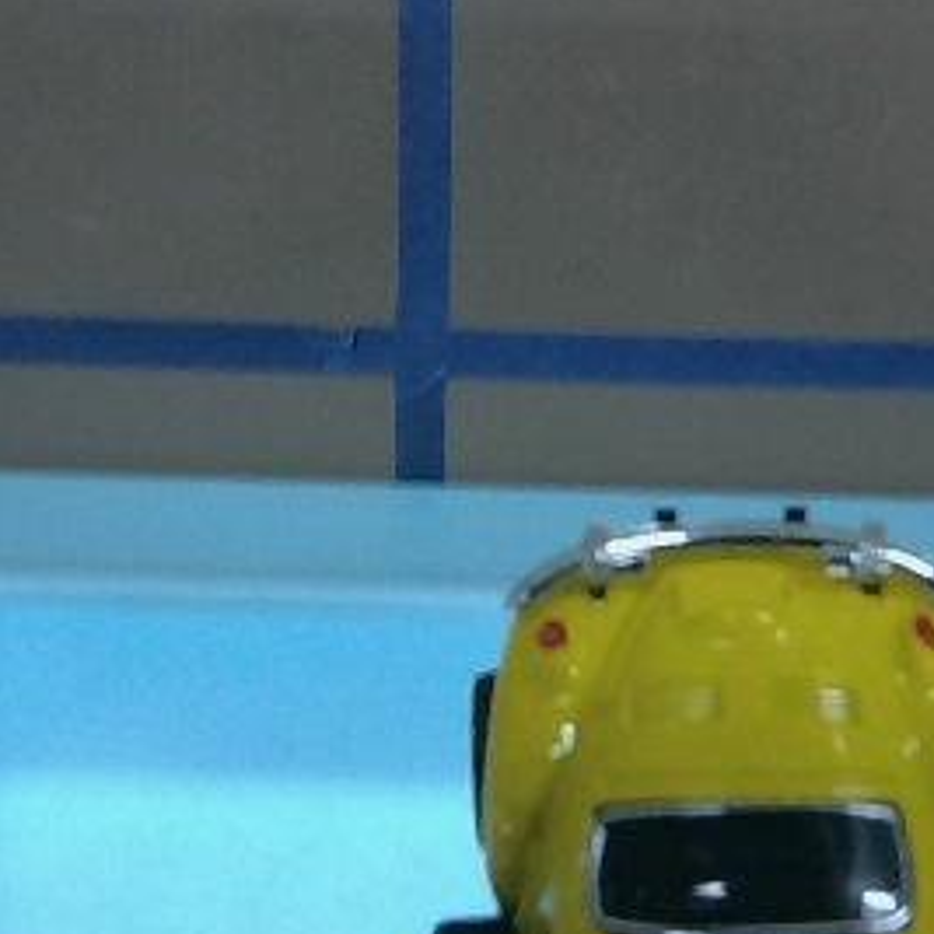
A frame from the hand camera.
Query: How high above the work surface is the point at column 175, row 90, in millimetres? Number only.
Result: 0
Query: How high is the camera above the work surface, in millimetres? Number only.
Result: 314
